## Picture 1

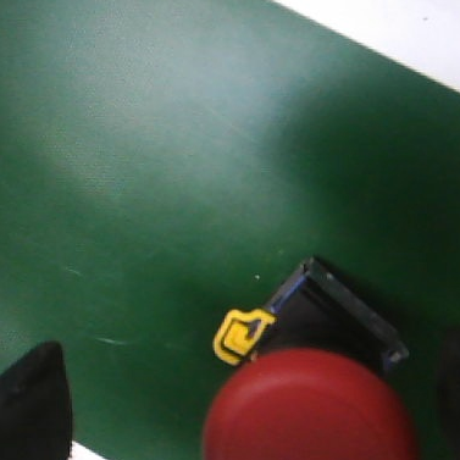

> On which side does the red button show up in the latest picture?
Right
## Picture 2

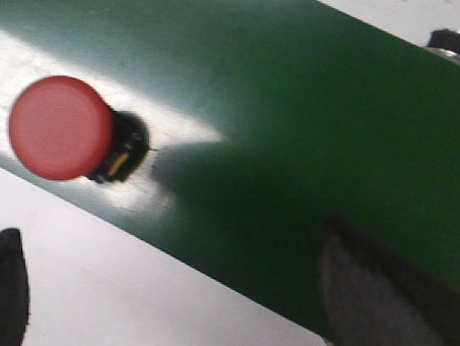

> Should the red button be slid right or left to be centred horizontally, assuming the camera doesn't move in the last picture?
Right
